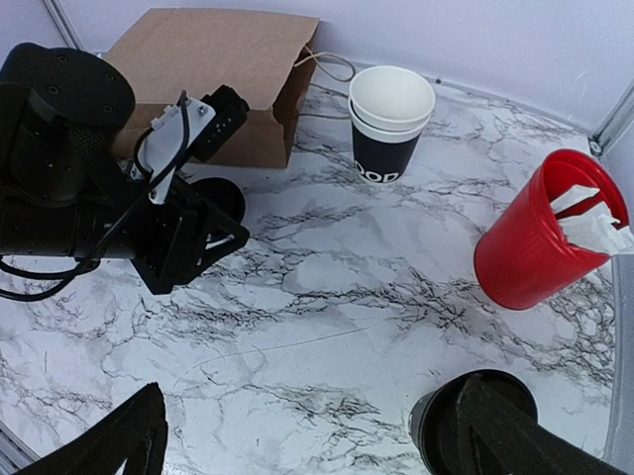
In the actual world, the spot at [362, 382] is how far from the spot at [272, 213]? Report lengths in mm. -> 214
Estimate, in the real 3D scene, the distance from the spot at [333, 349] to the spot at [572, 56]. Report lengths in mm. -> 560
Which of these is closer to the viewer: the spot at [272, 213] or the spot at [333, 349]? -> spot at [333, 349]
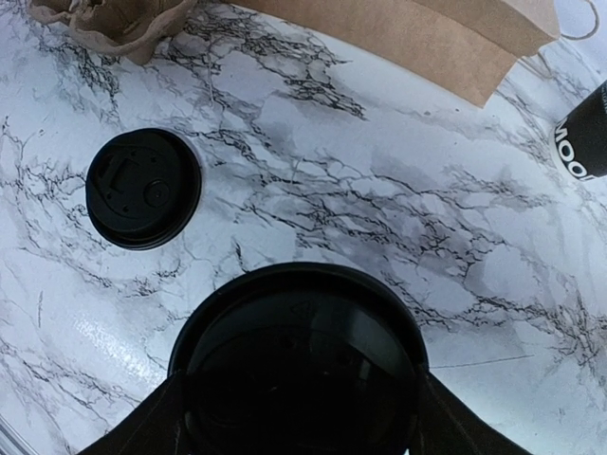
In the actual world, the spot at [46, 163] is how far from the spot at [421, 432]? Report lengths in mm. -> 304
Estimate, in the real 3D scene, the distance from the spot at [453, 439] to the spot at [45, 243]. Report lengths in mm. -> 277
